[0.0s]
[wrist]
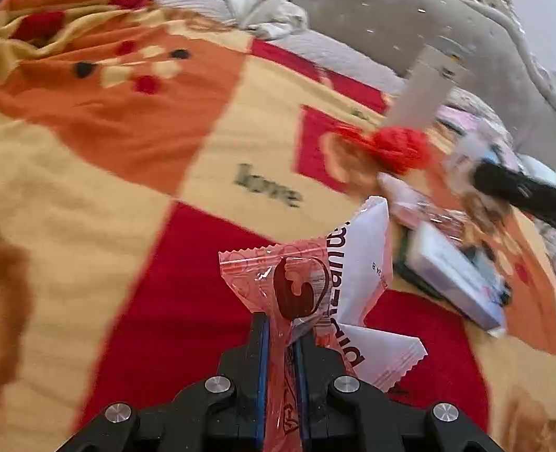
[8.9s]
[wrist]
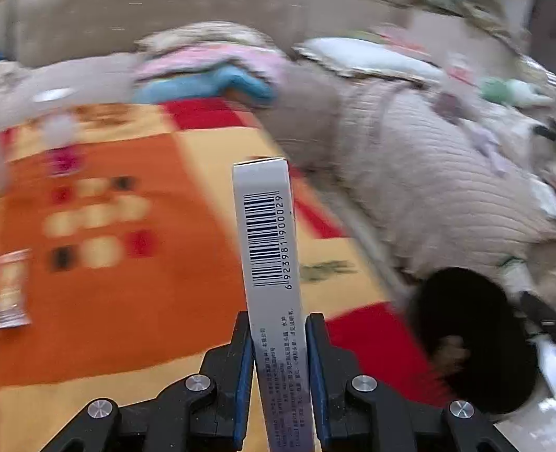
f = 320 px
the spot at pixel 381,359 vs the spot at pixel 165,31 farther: The spot at pixel 165,31.
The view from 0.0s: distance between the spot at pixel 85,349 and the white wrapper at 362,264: 13.6 cm.
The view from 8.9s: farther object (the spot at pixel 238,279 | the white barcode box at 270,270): The spot at pixel 238,279.
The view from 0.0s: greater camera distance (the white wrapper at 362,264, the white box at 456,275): The white box.
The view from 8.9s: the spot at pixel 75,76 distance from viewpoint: 92.3 cm.
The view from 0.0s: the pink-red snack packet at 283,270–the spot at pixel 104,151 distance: 18.3 cm.
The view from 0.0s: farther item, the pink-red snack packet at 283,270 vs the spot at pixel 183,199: The spot at pixel 183,199.
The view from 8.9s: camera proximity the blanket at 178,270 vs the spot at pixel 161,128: The blanket at 178,270.
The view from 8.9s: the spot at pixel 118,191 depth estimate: 33.6 cm.
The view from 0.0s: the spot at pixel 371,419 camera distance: 6.0 cm.
